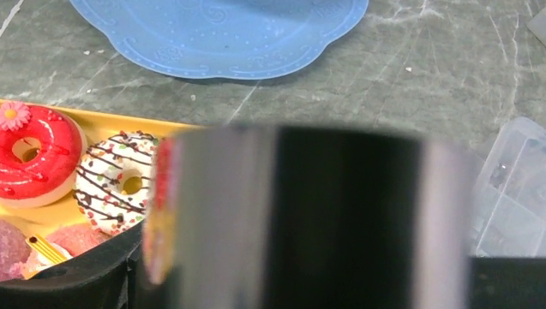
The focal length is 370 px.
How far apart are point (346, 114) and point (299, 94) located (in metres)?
0.042

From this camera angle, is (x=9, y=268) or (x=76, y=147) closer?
(x=9, y=268)

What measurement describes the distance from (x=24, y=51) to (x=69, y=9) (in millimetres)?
51

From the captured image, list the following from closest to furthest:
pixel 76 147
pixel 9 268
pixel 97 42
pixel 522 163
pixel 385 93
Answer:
pixel 9 268 → pixel 76 147 → pixel 522 163 → pixel 97 42 → pixel 385 93

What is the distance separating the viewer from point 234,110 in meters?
0.292

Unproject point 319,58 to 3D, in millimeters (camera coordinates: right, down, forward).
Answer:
(40, -83, 324)

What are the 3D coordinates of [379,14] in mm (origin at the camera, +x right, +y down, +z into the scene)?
(100, -132, 356)

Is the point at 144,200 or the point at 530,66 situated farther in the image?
the point at 530,66

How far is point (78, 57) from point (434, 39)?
0.314 meters

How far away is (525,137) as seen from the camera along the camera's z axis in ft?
0.920

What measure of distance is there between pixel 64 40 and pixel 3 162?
120 mm

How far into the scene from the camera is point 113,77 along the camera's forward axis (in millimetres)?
286

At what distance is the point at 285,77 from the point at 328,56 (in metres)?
0.046

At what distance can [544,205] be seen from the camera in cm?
26.3

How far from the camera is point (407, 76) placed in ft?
1.094

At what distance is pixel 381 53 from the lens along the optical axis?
33.8 cm

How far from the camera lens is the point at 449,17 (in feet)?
1.211

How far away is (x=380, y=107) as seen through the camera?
1.037ft

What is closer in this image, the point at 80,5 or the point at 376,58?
the point at 80,5

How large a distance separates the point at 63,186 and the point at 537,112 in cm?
39.1

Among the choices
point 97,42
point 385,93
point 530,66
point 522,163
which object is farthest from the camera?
point 530,66

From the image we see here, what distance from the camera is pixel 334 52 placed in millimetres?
330

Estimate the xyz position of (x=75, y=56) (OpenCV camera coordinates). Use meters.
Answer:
(-0.156, -0.078, 0.287)
